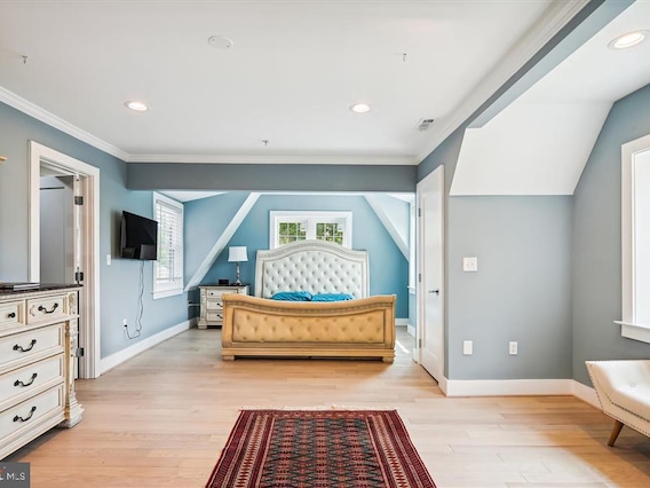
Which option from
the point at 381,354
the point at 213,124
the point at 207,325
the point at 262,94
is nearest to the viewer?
the point at 262,94

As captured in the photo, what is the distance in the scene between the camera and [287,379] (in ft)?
12.4

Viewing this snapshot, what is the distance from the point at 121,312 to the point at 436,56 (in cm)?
407

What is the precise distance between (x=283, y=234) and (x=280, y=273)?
2.50 ft

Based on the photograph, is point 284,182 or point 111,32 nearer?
point 111,32

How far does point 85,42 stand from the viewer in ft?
6.78

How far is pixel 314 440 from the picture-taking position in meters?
2.53

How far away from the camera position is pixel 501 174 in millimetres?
3368

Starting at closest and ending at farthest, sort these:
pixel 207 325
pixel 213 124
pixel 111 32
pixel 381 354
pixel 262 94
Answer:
pixel 111 32, pixel 262 94, pixel 213 124, pixel 381 354, pixel 207 325

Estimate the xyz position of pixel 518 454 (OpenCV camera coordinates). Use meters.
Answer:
(1.18, 1.28, 2.40)

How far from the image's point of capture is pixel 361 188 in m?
4.57

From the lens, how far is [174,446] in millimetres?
2445

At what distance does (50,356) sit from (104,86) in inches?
71.7

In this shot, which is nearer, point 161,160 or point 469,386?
point 469,386

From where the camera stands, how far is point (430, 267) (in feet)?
13.3

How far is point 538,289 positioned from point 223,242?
16.1ft

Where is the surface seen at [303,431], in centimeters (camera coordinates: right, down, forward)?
(-15, 128, 266)

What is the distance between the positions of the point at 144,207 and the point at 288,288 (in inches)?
107

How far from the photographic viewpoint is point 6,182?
2.71 meters

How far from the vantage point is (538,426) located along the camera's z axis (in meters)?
2.78

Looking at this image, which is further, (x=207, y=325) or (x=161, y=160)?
(x=207, y=325)

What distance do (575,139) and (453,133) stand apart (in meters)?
0.93

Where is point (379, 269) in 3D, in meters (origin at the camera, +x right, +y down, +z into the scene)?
(0.97, 0.46, 6.98)
